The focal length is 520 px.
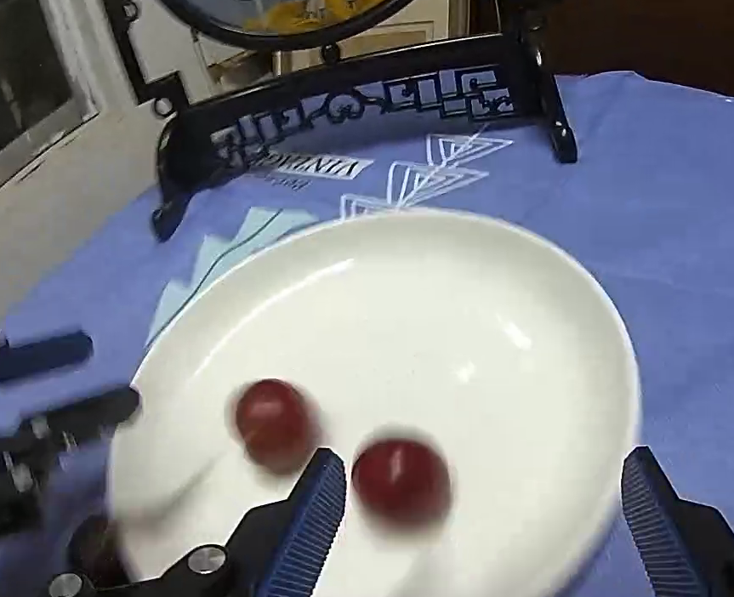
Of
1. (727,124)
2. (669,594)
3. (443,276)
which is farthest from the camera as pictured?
(727,124)

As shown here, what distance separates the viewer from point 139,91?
46.3cm

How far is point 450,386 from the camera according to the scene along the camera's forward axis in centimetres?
24.9

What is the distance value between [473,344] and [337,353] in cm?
7.5

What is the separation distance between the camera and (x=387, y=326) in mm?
290

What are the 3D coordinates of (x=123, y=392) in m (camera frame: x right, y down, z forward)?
(-0.099, 0.035, 0.192)

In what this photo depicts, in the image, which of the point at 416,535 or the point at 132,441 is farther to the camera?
the point at 132,441

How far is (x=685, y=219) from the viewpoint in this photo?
11.76 inches

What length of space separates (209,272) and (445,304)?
20.2 cm

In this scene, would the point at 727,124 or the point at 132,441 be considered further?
the point at 727,124

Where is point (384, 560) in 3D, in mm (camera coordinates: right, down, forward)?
(3, 104, 192)

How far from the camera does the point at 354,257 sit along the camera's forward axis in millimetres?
323

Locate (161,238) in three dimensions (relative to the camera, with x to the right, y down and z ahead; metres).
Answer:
(-0.201, -0.058, 0.477)

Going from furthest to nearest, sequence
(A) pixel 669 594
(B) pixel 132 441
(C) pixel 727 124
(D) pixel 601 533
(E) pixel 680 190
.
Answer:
(C) pixel 727 124
(E) pixel 680 190
(B) pixel 132 441
(D) pixel 601 533
(A) pixel 669 594

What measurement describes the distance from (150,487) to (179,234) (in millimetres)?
286

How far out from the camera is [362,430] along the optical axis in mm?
245

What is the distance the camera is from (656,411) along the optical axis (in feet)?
0.681

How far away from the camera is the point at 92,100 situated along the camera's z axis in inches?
48.35

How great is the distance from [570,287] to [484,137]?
10.31 inches

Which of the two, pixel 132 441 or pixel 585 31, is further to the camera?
pixel 585 31

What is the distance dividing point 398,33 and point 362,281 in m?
1.104

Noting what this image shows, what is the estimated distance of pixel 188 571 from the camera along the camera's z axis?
76 millimetres

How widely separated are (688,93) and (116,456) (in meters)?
0.579
